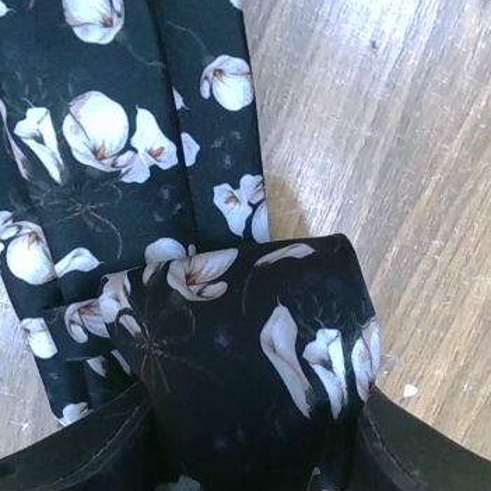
How far to the left or right of where the gripper is pointing is the floral cloth at (x=91, y=91)? Roughly is fine.
Approximately 34 mm left.
Compute the distance along the gripper's forward axis from the finger tips to the floral cloth at (x=91, y=91). Roughly is fine.
Approx. 27 mm.
